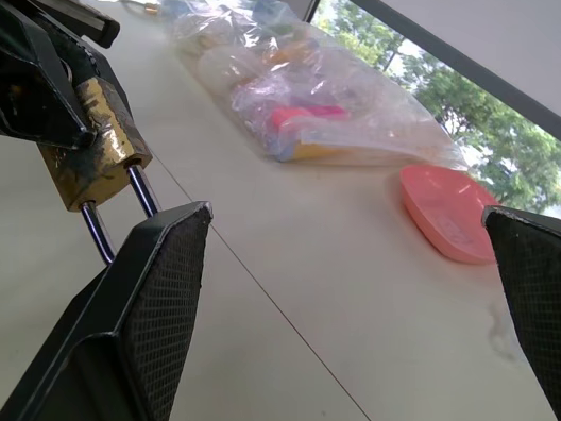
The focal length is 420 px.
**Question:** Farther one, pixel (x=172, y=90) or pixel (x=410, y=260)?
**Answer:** Pixel (x=172, y=90)

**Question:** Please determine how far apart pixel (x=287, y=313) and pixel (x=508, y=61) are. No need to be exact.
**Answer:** About 20 inches

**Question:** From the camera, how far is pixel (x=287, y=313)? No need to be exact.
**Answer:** About 12 inches

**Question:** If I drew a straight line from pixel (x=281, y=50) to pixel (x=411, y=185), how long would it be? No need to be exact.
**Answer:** About 10 inches

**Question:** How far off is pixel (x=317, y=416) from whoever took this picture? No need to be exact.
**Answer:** About 10 inches

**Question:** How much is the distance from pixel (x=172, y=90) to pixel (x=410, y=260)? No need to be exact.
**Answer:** About 13 inches

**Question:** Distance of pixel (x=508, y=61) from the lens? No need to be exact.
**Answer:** About 23 inches

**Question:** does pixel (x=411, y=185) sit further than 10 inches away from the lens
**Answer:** Yes

